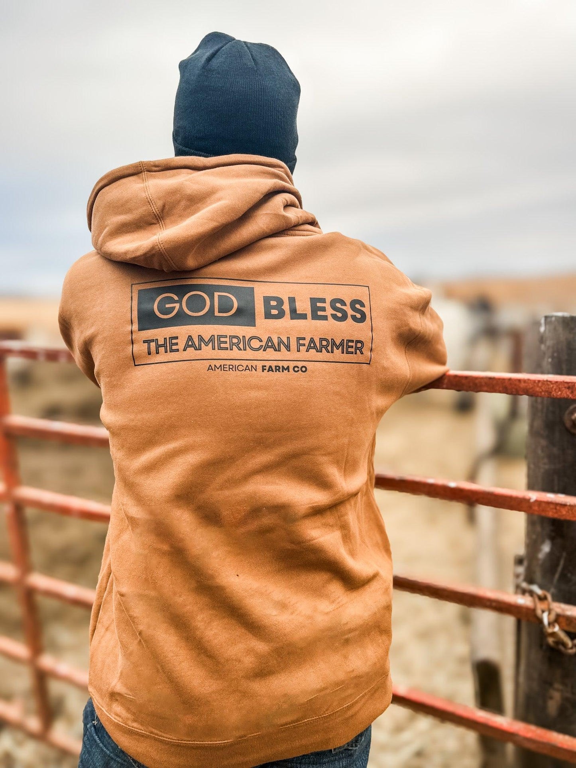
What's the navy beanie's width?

18 cm

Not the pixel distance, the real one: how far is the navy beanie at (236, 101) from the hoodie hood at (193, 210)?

19 cm

